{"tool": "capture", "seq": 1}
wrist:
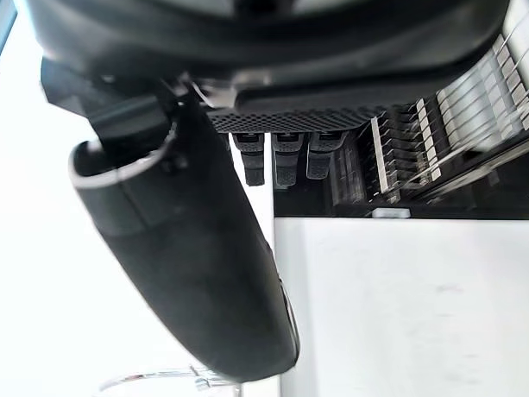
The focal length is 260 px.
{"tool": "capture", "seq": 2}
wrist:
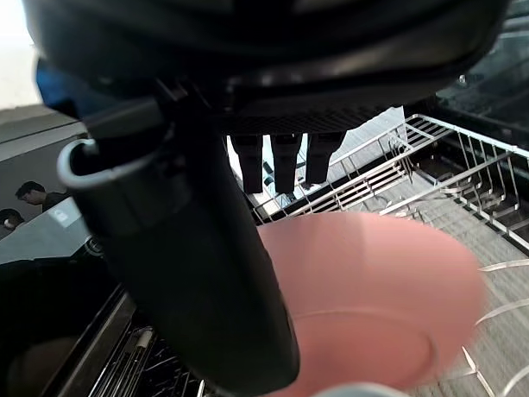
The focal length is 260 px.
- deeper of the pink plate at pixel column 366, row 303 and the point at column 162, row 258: pink plate at pixel column 366, row 303
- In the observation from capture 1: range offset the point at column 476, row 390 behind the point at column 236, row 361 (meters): 0.29
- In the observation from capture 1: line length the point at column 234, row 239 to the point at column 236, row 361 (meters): 0.04
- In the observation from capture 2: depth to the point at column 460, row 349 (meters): 0.14
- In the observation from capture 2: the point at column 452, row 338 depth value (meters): 0.14
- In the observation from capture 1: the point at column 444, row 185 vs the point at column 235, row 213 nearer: point at column 235, row 213
